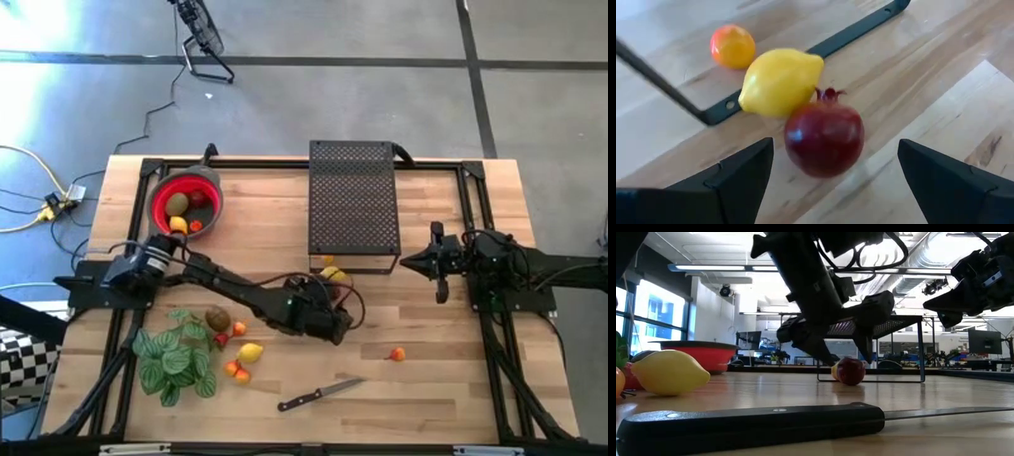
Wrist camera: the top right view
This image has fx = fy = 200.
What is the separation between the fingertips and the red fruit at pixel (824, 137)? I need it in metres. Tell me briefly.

The red fruit at pixel (824, 137) lies roughly 0.009 metres from the fingertips.

